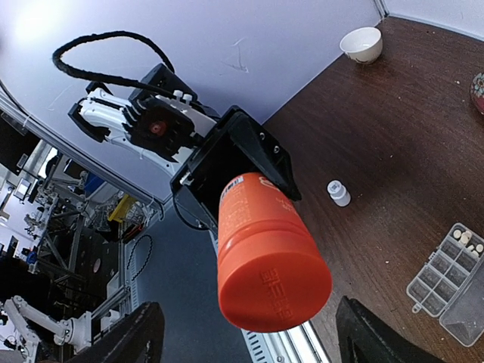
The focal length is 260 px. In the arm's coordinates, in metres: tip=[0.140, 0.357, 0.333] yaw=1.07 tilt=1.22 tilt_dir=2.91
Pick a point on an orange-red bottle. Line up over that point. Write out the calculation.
Orange-red bottle: pixel (274, 276)
Where the gripper would land: (273, 322)
Error right in the picture ~ 0.012 m
Error up in the picture ~ 0.016 m
Picture right, in the arm's axes = (cos(yaw), sin(yaw)) = (cos(1.07), sin(1.07)) = (0.480, 0.877)
Picture up, in the arm's axes = (-sin(yaw), cos(yaw)) = (-0.877, 0.480)
Move = error right * picture right + error up * picture up = 0.012 * (0.480, 0.877) + 0.016 * (-0.877, 0.480) = (-0.008, 0.018) m
New position = tip + move = (0.140, 0.357) + (-0.008, 0.018) = (0.132, 0.375) m
Length of the move = sqrt((-0.008)**2 + 0.018**2) = 0.01970 m
Lined up to begin with (within 0.02 m)? 0.01970 < 0.02, so yes
